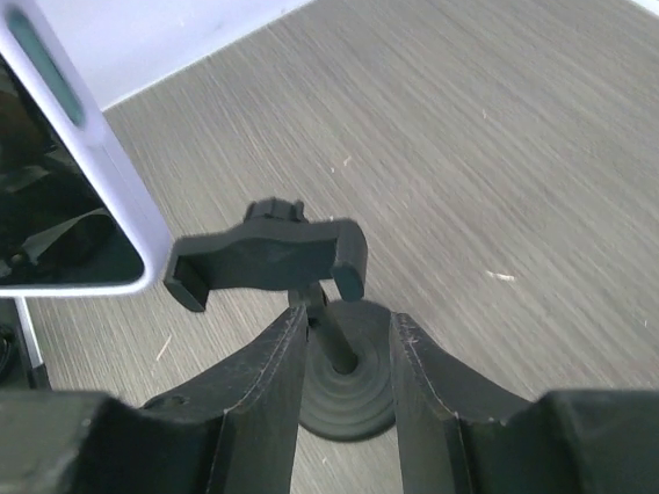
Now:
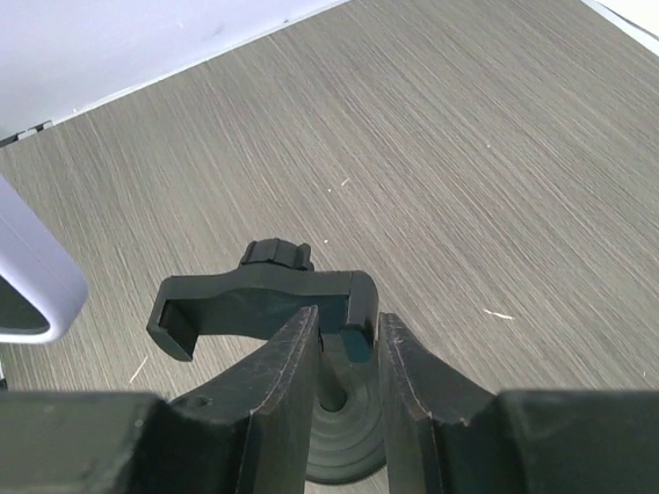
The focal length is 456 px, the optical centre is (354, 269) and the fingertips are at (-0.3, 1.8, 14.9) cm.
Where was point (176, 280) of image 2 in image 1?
[187, 239]
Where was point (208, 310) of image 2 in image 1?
[216, 265]
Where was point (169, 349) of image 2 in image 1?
[184, 300]
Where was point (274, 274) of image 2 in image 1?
[272, 226]
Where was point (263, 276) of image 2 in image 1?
[262, 228]
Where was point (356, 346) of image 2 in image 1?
[349, 287]
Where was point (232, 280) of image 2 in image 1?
[235, 234]
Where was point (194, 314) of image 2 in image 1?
[204, 270]
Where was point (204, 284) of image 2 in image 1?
[211, 240]
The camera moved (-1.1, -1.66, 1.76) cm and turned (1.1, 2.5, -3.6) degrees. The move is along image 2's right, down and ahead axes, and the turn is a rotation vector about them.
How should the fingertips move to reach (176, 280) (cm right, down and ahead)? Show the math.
Match in image 1: (187, 239)
Lens distortion: small
Without the rotation = (187, 239) rotated by (-1.1, -2.5, 3.6) degrees = (166, 236)
Parallax in y = 236 - 280 = -44 px
Pixels from centre = 236 - 269 = -33 px
Depth = (focal length * move down - pixels from centre * move ahead) / parallax = (456 * (-1.66) - (-33) * 1.76) / (-44) = (-756.96 - (-58.08)) / (-44) = -698.88 / (-44) = 15.9 cm
Right of the camera = (x - centre x) * depth / focal length = (176 - 354) * 15.9 / 456 = -6.2 cm
Down from the camera = (y - centre y) * depth / focal length = (280 - 269) * 15.9 / 456 = 0.4 cm
From the fingertips = (right, down, depth) - fingertips = (-6.2, 0.4, 15.9) - (-0.3, 1.8, 14.9) = (-5.9, -1.4, 1.0) cm
Between the fingers? no
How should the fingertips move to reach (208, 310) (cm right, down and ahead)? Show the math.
Match in image 1: (216, 265)
Lens distortion: small
Without the rotation = (216, 265) rotated by (-1.1, -2.5, 3.6) degrees = (194, 264)
Parallax in y = 264 - 310 = -46 px
Pixels from centre = 264 - 269 = -5 px
Depth = (focal length * move down - pixels from centre * move ahead) / parallax = (456 * (-1.66) - (-5) * 1.76) / (-46) = (-756.96 - (-8.8)) / (-46) = -748.16 / (-46) = 16.3 cm
Right of the camera = (x - centre x) * depth / focal length = (208 - 354) * 16.3 / 456 = -5.2 cm
Down from the camera = (y - centre y) * depth / focal length = (310 - 269) * 16.3 / 456 = 1.5 cm
From the fingertips = (right, down, depth) - fingertips = (-5.2, 1.5, 16.3) - (-0.3, 1.8, 14.9) = (-4.9, -0.3, 1.4) cm
Between the fingers? maybe
